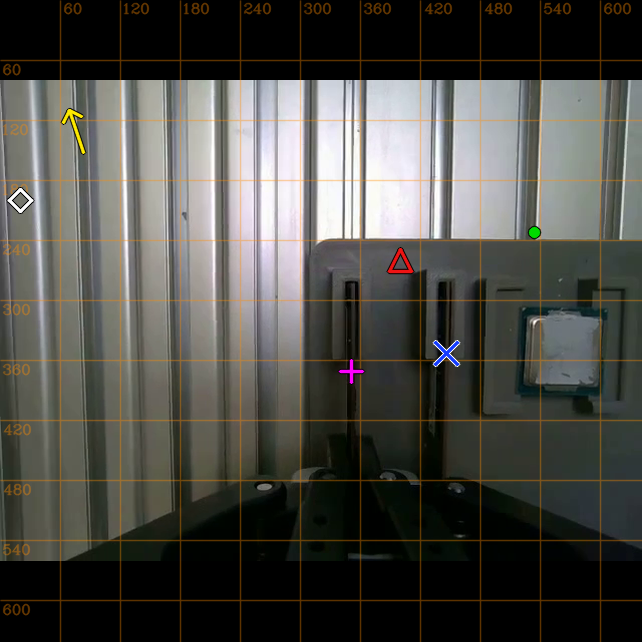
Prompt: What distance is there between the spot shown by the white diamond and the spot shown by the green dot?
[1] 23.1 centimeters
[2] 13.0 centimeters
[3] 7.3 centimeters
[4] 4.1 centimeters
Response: [1] 23.1 centimeters

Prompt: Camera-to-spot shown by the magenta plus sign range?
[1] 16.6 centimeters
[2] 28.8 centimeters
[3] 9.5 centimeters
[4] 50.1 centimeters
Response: [1] 16.6 centimeters

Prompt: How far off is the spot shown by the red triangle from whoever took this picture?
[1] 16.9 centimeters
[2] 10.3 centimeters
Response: [1] 16.9 centimeters

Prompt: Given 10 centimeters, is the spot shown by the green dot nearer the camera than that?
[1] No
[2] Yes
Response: [1] No

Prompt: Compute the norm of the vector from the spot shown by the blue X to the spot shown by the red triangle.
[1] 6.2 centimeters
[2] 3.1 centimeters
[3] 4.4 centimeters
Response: [3] 4.4 centimeters

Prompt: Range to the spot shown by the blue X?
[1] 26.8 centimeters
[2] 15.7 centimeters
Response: [2] 15.7 centimeters

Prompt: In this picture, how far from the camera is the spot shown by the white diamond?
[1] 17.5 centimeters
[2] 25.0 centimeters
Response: [1] 17.5 centimeters

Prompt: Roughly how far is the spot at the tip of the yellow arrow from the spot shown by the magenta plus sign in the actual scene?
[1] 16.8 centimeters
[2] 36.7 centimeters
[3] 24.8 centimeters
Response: [1] 16.8 centimeters

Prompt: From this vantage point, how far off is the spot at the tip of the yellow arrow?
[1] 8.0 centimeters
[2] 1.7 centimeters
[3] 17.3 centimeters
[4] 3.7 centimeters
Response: [3] 17.3 centimeters

